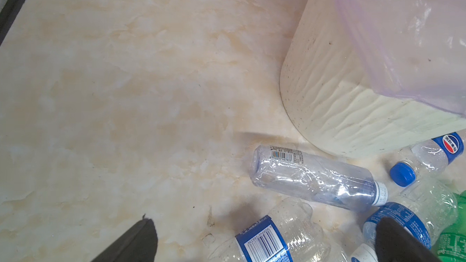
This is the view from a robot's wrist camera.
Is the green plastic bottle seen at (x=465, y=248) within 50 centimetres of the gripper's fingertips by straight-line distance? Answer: Yes
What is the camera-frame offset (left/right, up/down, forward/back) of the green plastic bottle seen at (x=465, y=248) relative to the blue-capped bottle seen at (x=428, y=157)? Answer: 1.0 centimetres right, 9.8 centimetres down, 5.4 centimetres back
